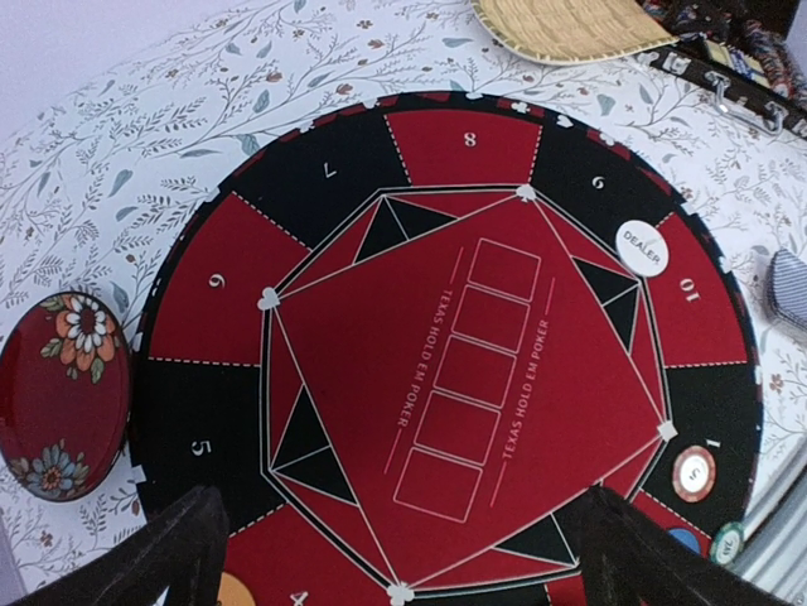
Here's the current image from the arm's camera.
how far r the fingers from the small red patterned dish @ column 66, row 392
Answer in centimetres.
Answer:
29.7
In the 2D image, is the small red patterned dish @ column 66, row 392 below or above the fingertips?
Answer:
above
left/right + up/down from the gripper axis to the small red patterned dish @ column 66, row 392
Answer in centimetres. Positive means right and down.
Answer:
[-25.2, 8.5]
